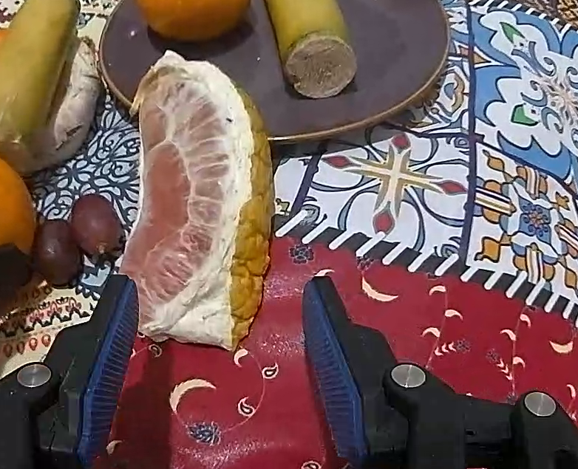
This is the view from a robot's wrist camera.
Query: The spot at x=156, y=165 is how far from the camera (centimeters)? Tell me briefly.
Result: The distance between the lens and the spot at x=156, y=165 is 16.7 cm.
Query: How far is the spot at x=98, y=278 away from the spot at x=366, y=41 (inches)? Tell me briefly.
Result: Straight-line distance, the spot at x=98, y=278 to the spot at x=366, y=41: 7.1 in.
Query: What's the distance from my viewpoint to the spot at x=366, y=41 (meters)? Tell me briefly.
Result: The z-distance from the camera to the spot at x=366, y=41 is 0.231 m.
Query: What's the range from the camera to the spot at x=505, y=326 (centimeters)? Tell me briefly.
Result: Measured from the camera, the spot at x=505, y=326 is 15.2 cm away.
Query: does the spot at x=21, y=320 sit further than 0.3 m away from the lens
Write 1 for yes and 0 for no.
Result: 0
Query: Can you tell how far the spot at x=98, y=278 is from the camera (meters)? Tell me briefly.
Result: The spot at x=98, y=278 has a depth from the camera of 0.160 m.
